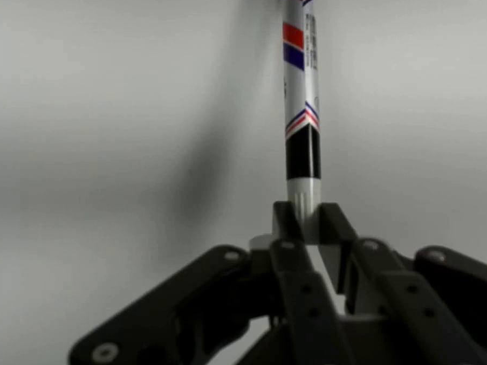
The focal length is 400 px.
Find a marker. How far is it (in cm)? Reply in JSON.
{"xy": [301, 99], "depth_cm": 17.6}
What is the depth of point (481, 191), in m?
0.228
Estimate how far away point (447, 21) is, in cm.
20.8
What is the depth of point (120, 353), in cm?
8.3
